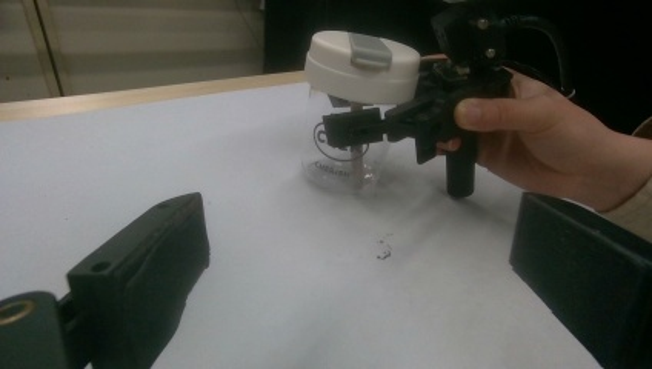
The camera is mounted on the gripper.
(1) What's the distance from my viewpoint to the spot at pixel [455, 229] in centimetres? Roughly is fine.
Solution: around 27 centimetres
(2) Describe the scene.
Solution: A hand holds a black gripper device up to a clear container with a white lid on a pale tabletop. Two dark gripper jaws show in the foreground at the left and right. There are a few small dark marks on the table, and the background is dim.
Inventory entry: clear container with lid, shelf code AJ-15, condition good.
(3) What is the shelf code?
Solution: AJ-15
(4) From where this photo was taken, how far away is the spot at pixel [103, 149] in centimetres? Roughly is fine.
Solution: around 28 centimetres
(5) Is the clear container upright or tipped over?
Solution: The clear container is standing upright.
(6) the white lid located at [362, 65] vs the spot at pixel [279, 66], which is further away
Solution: the spot at pixel [279, 66]
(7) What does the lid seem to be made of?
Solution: The lid seems to be made of plastic.
